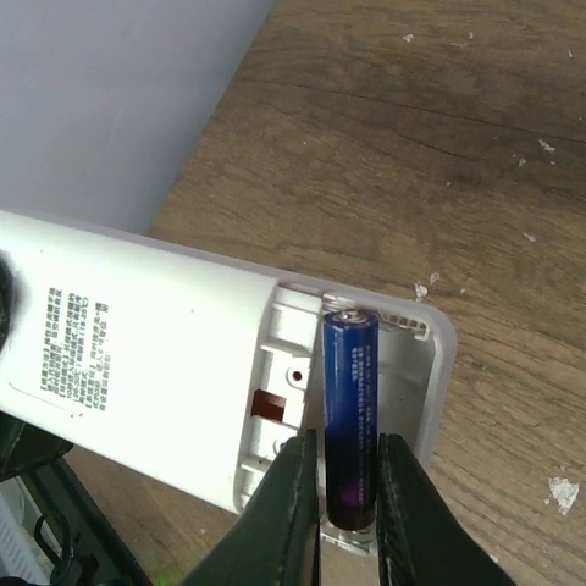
length (the purple-blue battery) (meters) = 0.043
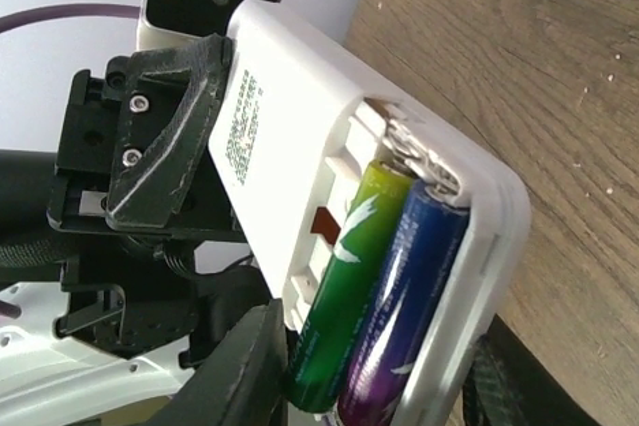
length (the green battery at (328, 337)) (meters) = 0.043
